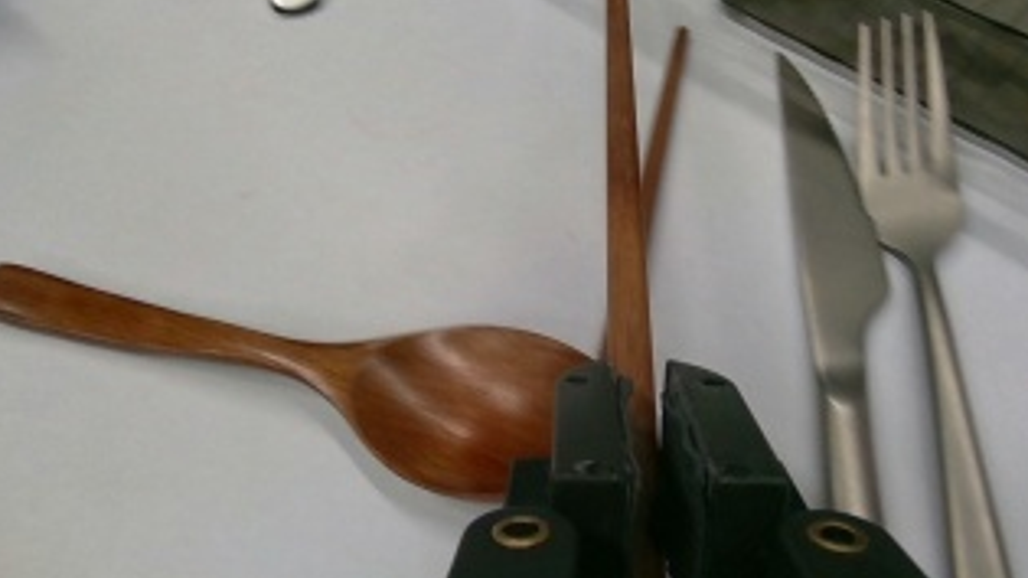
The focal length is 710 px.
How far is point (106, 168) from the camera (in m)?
0.221
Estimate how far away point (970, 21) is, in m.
0.176
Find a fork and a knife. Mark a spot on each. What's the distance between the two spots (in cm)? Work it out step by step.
Fork: at (905, 161), depth ≈ 19.1 cm
Knife: at (840, 243), depth ≈ 18.2 cm
Difference across the image ≈ 3.2 cm
Depth difference = 19.1 - 18.2 = 0.9 cm
Distance = √(difference across the image² + depth difference²) = √(3.2² + 0.9²) = 3.3 cm
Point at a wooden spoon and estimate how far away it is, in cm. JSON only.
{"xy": [438, 393], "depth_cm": 15.6}
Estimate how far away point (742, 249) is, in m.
0.185
